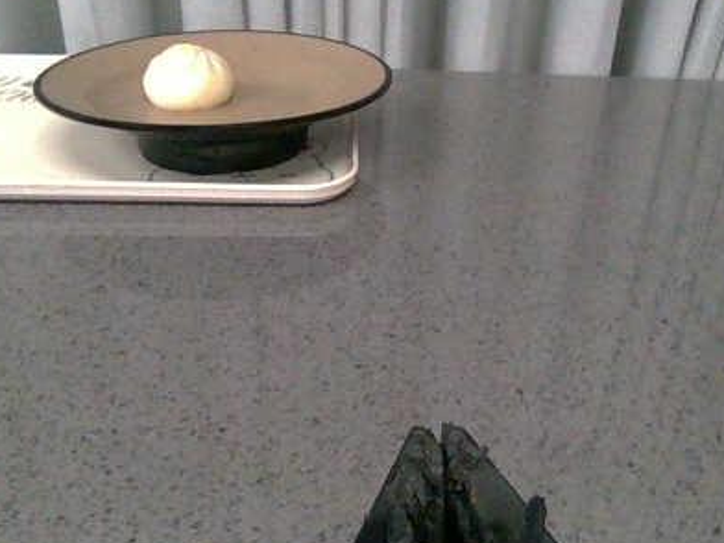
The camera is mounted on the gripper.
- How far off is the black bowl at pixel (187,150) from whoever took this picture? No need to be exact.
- Roughly 44 centimeters.
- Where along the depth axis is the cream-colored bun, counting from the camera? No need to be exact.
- Its depth is about 47 centimeters.
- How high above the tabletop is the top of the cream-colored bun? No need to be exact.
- Its top is 6 centimeters up.
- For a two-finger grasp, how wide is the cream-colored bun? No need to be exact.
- Close to 6 centimeters.
